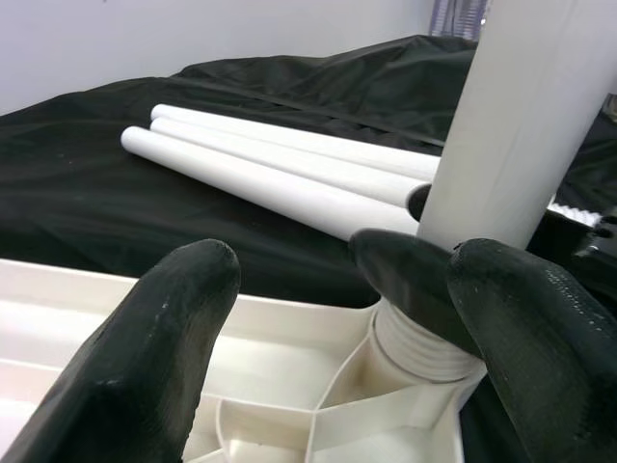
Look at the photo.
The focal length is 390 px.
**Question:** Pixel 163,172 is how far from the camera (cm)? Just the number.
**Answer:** 41.0

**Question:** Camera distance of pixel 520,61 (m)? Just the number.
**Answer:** 0.101

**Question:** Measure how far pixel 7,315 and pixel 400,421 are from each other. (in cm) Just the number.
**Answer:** 24.5

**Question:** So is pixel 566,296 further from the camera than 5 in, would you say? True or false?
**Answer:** false

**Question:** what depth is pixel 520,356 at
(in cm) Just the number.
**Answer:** 7.3

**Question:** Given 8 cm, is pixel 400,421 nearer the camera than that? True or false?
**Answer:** false

